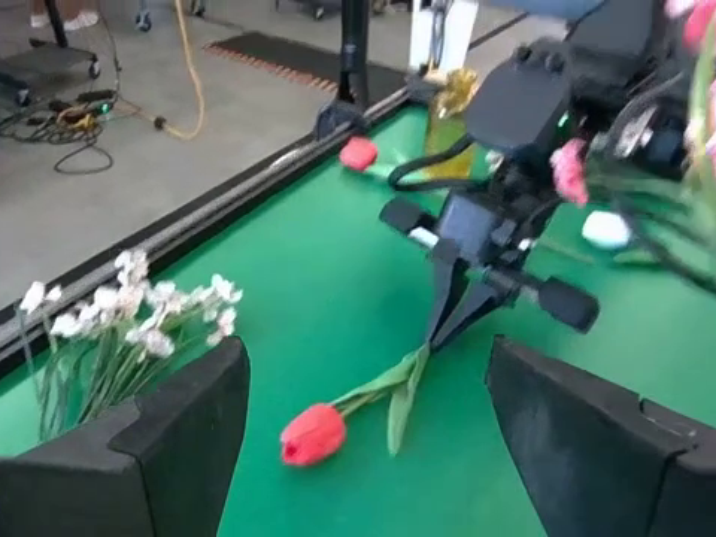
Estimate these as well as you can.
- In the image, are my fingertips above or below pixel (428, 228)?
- below
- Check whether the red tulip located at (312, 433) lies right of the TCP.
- no
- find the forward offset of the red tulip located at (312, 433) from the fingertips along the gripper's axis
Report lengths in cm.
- 17.5 cm
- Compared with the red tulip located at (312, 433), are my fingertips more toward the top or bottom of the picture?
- top
